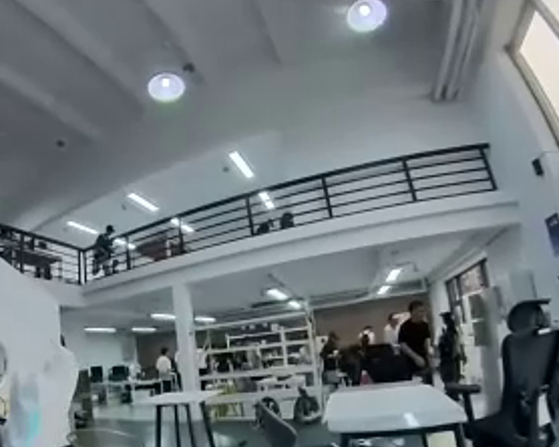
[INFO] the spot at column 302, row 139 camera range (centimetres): 537.1
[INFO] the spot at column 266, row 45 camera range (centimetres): 532.5
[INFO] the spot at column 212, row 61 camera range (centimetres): 534.8
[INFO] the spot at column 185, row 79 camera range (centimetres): 558.4
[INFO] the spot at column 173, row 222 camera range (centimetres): 588.7
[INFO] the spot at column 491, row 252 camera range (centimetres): 480.2
